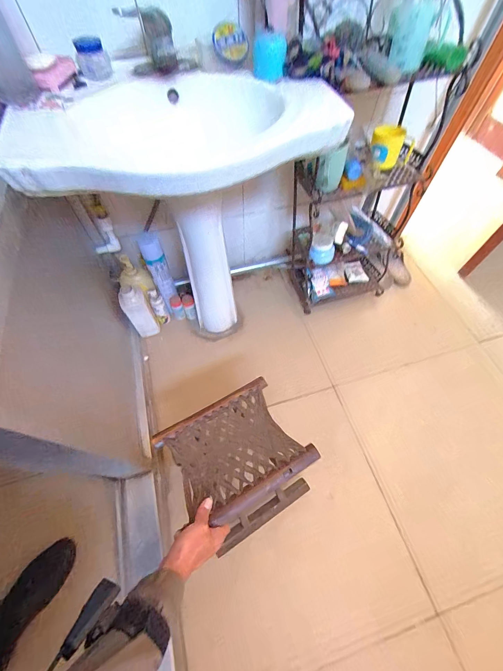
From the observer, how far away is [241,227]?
1.027 m

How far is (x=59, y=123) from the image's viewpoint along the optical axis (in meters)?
0.559

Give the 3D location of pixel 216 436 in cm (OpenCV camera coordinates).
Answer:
(-8.0, 22.9, 63.3)

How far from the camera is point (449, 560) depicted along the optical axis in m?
0.719

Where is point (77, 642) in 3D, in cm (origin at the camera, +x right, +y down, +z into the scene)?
(-20.4, 36.0, 32.6)

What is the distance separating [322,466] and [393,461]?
0.218m

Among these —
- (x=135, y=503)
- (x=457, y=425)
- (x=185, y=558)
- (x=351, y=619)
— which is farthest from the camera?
(x=135, y=503)

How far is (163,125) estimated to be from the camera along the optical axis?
669 millimetres

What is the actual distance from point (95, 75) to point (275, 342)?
2.761ft

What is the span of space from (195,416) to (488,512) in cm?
83.2

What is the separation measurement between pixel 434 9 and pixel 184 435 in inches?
38.85

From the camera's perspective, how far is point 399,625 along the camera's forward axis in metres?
0.653

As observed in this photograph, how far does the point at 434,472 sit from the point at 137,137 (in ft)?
4.057

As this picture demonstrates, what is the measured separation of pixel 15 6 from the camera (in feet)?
1.726

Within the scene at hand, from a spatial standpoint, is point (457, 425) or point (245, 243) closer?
point (457, 425)

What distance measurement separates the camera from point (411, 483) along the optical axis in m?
0.828

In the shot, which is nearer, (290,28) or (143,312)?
(290,28)

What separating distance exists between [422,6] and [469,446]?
1069 mm

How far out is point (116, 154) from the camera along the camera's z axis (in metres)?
0.731

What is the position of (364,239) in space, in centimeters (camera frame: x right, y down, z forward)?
(36.9, -31.4, 90.9)

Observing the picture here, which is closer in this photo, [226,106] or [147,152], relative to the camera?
[226,106]

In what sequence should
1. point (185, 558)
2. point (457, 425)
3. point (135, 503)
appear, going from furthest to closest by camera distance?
point (135, 503)
point (457, 425)
point (185, 558)

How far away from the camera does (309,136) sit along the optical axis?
0.470 m
